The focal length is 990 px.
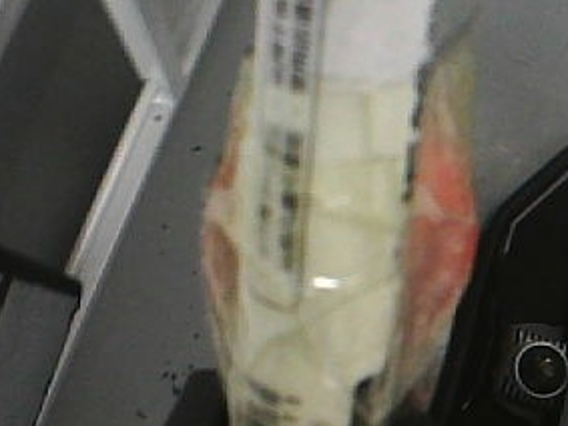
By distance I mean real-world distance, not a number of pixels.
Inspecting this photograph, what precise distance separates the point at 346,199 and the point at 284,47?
0.045ft

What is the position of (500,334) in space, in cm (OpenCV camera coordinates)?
(20.0, 11.2, 91.6)

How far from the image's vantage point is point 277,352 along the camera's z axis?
0.290ft

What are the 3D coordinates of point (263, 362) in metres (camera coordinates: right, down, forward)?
(-0.002, 0.013, 0.090)

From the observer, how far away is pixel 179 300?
1.044 m

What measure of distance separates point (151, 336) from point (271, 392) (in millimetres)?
964

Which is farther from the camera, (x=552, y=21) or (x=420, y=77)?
(x=552, y=21)

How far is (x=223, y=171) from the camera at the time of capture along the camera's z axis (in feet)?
0.295

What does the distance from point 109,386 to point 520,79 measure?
55.5 centimetres

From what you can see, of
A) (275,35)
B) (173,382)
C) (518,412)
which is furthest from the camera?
(173,382)

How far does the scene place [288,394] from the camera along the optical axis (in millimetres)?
90

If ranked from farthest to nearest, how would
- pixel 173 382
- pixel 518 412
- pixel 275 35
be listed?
pixel 173 382 > pixel 518 412 > pixel 275 35

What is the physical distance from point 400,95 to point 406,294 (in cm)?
2.2

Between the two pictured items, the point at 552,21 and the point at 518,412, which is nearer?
the point at 518,412

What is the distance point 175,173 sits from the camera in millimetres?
1066

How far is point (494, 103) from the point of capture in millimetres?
1092

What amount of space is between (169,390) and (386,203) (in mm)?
972

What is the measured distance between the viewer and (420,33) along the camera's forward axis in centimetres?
7.8

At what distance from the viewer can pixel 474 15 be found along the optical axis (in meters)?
1.106

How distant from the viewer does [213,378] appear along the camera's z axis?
0.364ft

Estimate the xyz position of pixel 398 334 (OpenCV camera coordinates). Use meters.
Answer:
(0.011, 0.012, 0.095)
